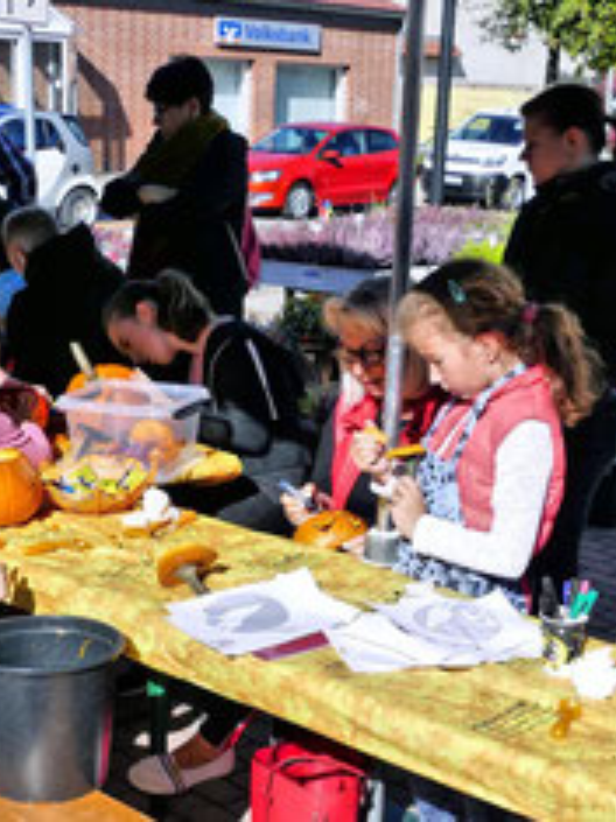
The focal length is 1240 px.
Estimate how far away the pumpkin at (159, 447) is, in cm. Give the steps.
Opposite edges: (139, 421), (173, 462)
Real span parallel to the image plane ≈ 16.5 cm
Span in the image = sqrt((173 - 139)^2 + (462 - 421)^2) = 53 px
Distance from the camera = focal length * real span / span in the image = 1240 * 16.5 / 53 = 386.0 cm
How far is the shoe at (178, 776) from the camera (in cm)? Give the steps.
Opposite edges: (127, 777), (234, 768)
Real span parallel to the image plane ≈ 33.2 cm
Span in the image = sqrt((234 - 127)^2 + (777 - 768)^2) = 107 px
Distance from the camera = focal length * real span / span in the image = 1240 * 33.2 / 107 = 384.7 cm
